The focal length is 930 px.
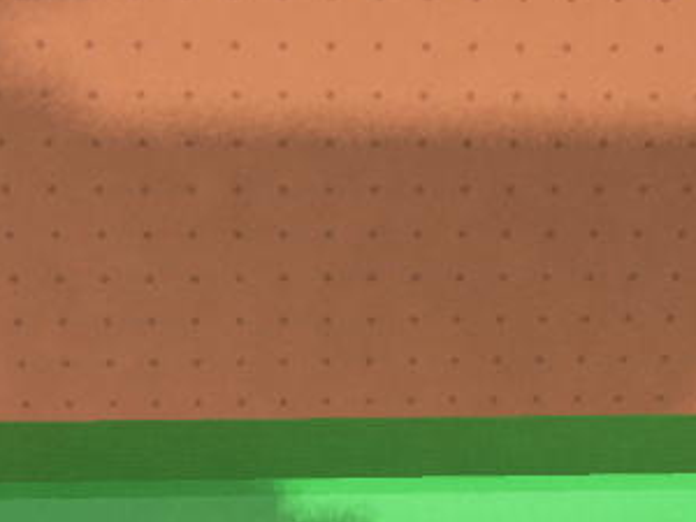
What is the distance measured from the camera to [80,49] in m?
0.954

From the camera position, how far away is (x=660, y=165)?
1.033 meters

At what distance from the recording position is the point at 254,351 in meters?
1.044

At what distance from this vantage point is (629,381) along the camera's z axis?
1.090 metres

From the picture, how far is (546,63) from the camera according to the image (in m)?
0.997

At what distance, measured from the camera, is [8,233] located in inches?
38.99

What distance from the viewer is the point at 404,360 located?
1061mm

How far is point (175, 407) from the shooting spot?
3.451ft
